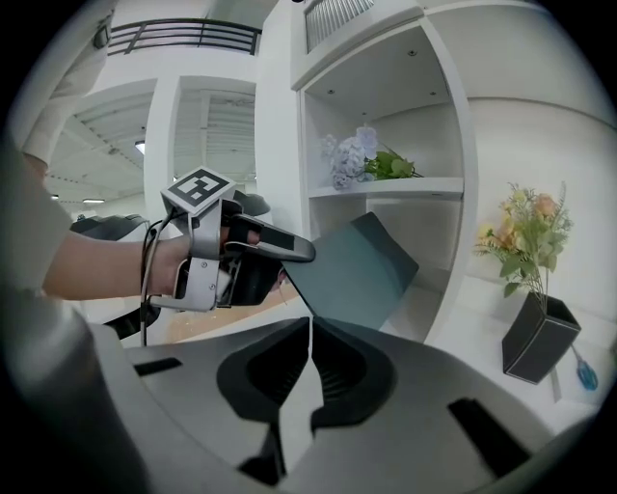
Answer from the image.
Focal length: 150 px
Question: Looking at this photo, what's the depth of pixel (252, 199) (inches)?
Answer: Close to 24.9 in.

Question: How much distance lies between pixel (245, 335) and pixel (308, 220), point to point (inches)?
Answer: Approximately 10.4 in.

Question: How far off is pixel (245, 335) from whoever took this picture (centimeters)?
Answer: Its depth is about 7.2 cm.

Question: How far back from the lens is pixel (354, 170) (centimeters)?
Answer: About 16.9 cm.

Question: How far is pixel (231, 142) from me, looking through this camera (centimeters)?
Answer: 253.4 cm or so.

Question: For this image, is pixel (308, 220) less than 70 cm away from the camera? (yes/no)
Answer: Yes.

